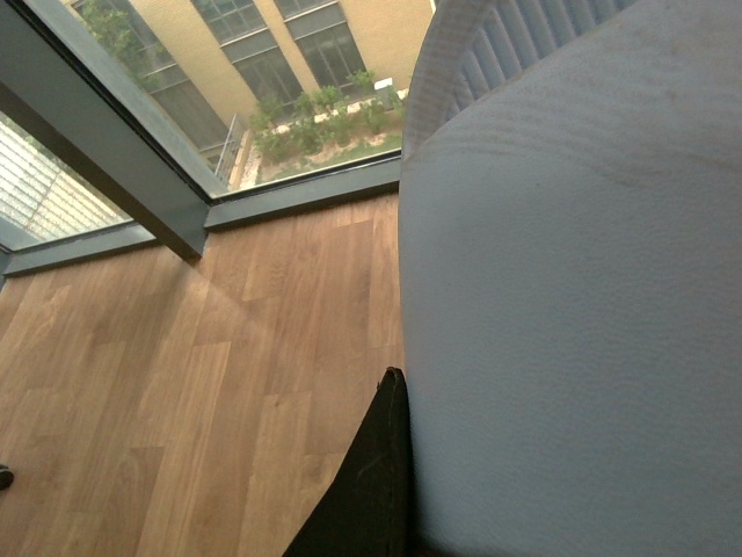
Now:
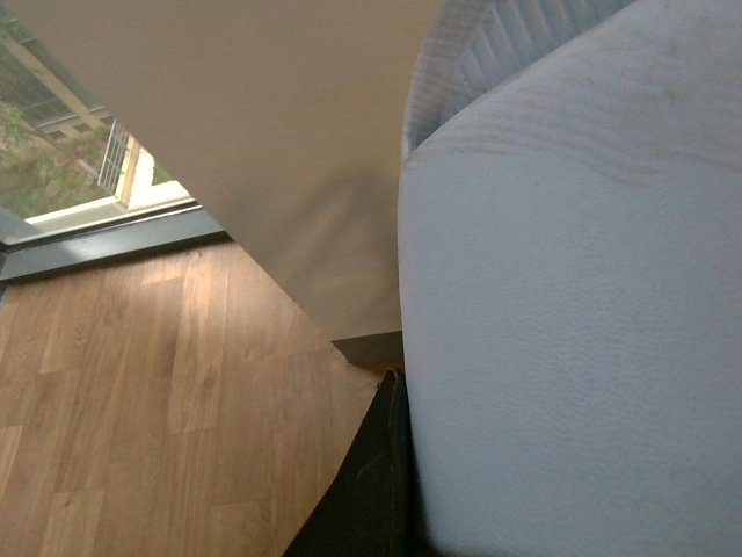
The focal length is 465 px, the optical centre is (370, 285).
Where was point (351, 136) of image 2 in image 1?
hidden
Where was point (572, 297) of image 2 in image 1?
moved
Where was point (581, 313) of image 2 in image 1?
moved
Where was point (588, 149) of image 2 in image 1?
moved
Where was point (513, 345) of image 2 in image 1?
moved
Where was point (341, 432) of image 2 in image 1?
hidden
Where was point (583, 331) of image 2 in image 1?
moved
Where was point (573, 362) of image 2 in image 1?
moved
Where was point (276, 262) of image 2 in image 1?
hidden
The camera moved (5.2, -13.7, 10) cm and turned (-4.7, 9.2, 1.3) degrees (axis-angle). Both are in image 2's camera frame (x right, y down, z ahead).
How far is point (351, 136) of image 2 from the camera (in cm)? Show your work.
Match in image 1: hidden, so can't triangulate
Depth by eye ≈ 34.0 cm
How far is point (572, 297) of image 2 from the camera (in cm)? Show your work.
Match in image 1: it moved, so can't triangulate
Depth by eye ≈ 6.4 cm
